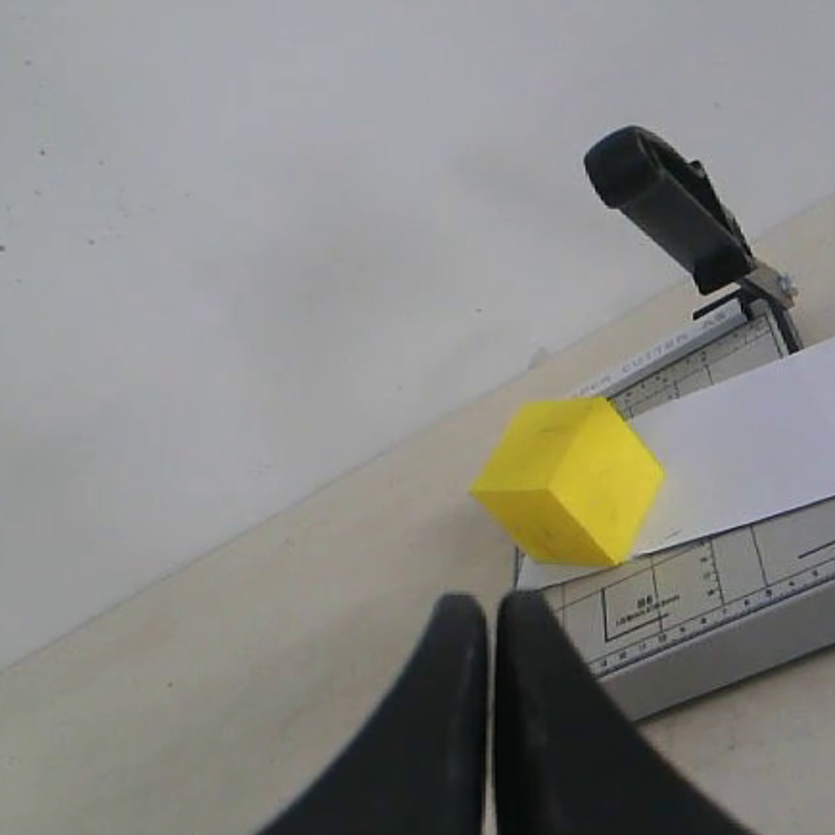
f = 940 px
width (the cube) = 8.1 cm
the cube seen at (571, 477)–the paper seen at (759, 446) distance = 9.5 cm
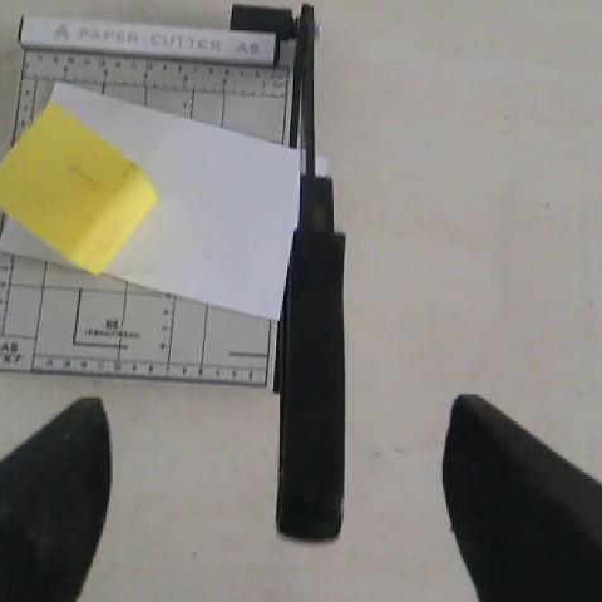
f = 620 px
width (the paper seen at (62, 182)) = 8.0 cm
